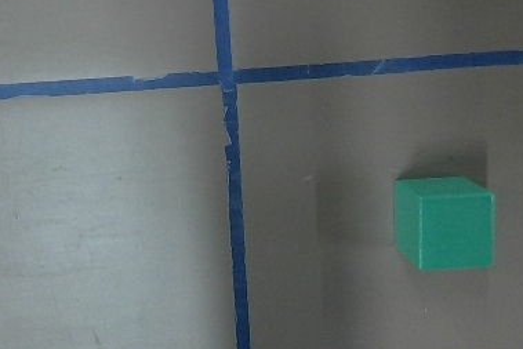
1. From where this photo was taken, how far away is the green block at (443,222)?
40 centimeters.
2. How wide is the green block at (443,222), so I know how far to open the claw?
It measures about 7 centimeters.
